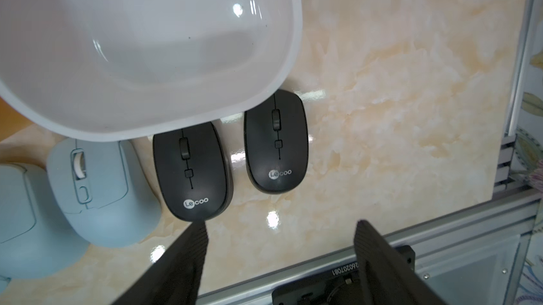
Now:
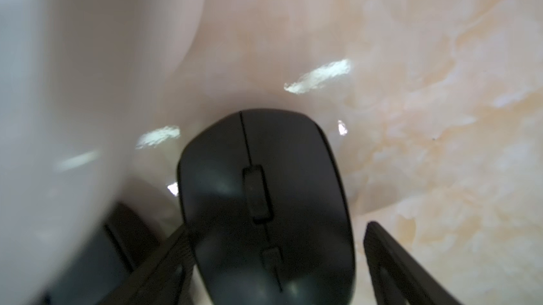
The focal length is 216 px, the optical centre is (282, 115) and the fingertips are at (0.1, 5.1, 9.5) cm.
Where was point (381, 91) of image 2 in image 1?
[326, 91]
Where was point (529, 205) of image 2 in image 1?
[392, 154]
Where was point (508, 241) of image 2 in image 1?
[383, 173]
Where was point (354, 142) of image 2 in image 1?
[315, 111]
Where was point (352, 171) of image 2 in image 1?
[313, 124]
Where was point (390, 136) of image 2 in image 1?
[329, 110]
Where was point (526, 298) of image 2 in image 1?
[396, 210]
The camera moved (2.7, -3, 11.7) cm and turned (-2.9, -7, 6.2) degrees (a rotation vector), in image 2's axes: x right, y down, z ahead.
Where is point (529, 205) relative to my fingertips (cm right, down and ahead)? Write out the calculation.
Match in image 1: (392, 154)
Lens distortion: small
Without the rotation = (392, 154) rotated by (2.9, 7, -6.2) degrees = (430, 131)
Parallax in x = 430 - 529 = -99 px
Pixels from centre = 430 - 282 = 148 px
Depth = (focal length × move right - pixels from centre × move ahead) / parallax = (216 × 2.7 - 148 × 11.7) / (-99) = (583.2 - 1731.6) / (-99) = -1148.4 / (-99) = 11.6 cm
Right of the camera ≈ 13.3 cm
Down from the camera ≈ 4.5 cm
Offset = (right, down, depth) - fingertips = (13.3, 4.5, 11.6) - (0.1, 5.1, 9.5) = (13.2, -0.6, 2.1) cm
Between the fingers? no
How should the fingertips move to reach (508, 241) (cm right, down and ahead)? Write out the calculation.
Match in image 1: (383, 173)
Lens distortion: small
Without the rotation = (383, 173) rotated by (2.9, 7, -6.2) degrees = (421, 152)
Parallax in y = 152 - 241 = -89 px
Pixels from centre = 152 - 115 = 37 px
Depth = (focal length × move down - pixels from centre × move ahead) / parallax = (216 × (-3) - 37 × 11.7) / (-89) = (-648 - 432.9) / (-89) = -1080.9 / (-89) = 12.1 cm
Right of the camera ≈ 12.7 cm
Down from the camera ≈ 6.7 cm
Offset = (right, down, depth) - fingertips = (12.7, 6.7, 12.1) - (0.1, 5.1, 9.5) = (12.6, 1.6, 2.6) cm
Between the fingers? no
